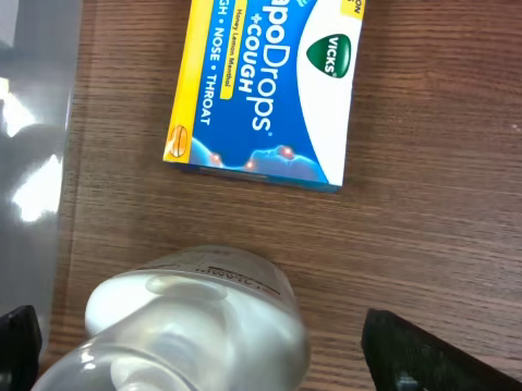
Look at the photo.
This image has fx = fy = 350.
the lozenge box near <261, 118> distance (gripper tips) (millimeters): 94
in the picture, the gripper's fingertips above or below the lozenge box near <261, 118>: below
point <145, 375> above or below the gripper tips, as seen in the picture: below
